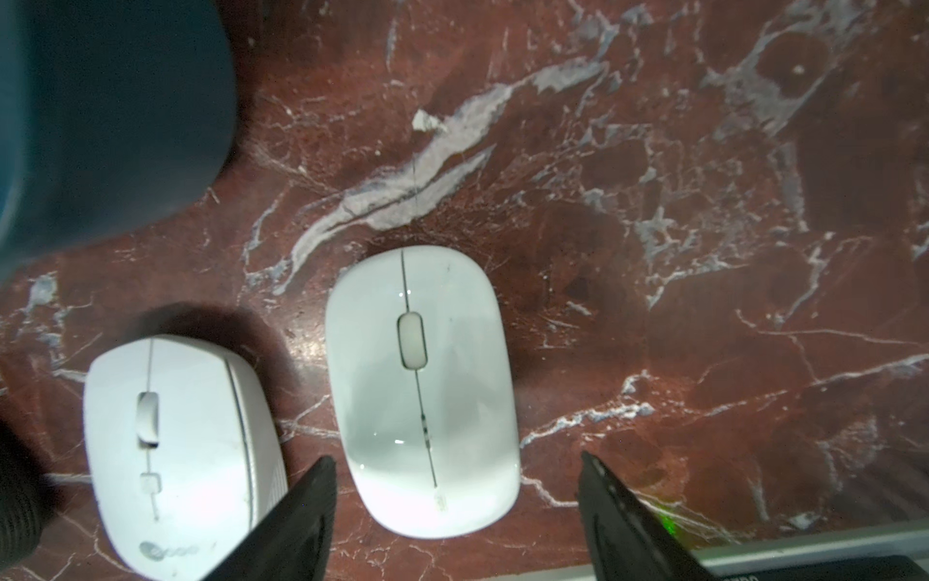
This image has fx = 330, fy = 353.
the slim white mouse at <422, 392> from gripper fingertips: 1 inch.
